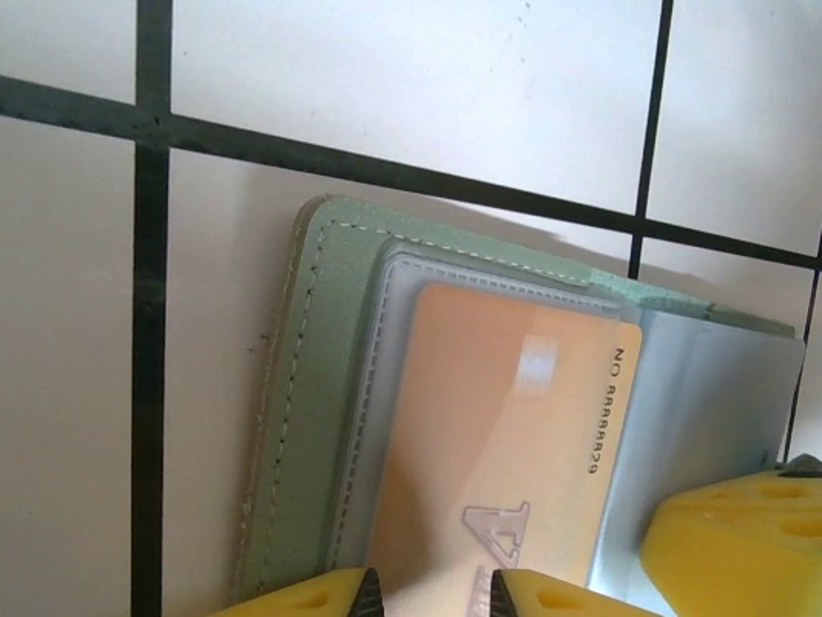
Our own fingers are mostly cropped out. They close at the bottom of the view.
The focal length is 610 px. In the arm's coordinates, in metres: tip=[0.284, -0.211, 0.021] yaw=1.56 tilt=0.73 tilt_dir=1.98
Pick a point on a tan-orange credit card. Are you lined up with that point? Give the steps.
Tan-orange credit card: at (495, 448)
Spot straight below the gripper: (408, 579)
Offset right in the image: about 0.018 m
Offset up in the image: about 0.019 m
Image right, in the arm's axes = (cos(yaw), sin(yaw)) = (cos(1.56), sin(1.56)) = (0.011, 1.000)
Image up, in the arm's axes = (-sin(yaw), cos(yaw)) = (-1.000, 0.011)
Move = offset right * image right + offset up * image up = 0.018 * (0.011, 1.000) + 0.019 * (-1.000, 0.011) = (-0.019, 0.018) m
Goal = tip + move = (0.284, -0.211) + (-0.019, 0.018) = (0.265, -0.193) m
Distance to move = sqrt((-0.019)^2 + 0.018^2) = 0.026 m
Lined up (within 0.02 m)? 0.026 >= 0.02, so no
